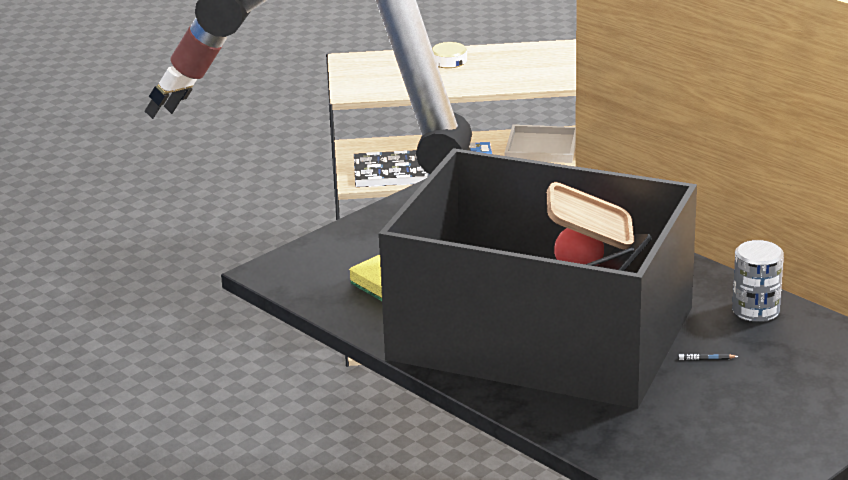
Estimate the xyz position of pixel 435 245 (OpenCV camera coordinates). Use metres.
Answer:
(0.017, 0.008, 2.638)

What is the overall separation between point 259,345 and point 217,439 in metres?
0.41

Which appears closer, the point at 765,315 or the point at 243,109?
the point at 765,315

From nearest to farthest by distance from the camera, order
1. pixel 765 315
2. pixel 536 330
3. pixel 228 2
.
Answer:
pixel 536 330
pixel 765 315
pixel 228 2

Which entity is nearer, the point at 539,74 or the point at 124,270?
the point at 539,74

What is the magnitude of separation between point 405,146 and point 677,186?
175.8 centimetres

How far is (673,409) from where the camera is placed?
263.0 centimetres

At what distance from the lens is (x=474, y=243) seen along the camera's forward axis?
2.97m

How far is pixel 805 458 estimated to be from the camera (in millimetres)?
2515

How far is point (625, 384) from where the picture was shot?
262.3cm

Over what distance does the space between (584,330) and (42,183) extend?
3.15 meters

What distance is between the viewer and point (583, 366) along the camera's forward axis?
8.651 feet

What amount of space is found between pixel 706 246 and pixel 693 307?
58.5cm

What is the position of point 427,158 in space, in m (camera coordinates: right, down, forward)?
(0.006, -0.139, 3.094)

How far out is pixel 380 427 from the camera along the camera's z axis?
4252mm

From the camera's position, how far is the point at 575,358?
8.648 feet

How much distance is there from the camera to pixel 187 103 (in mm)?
5904

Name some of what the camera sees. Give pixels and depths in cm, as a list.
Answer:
- can [757, 281]: 279.2 cm
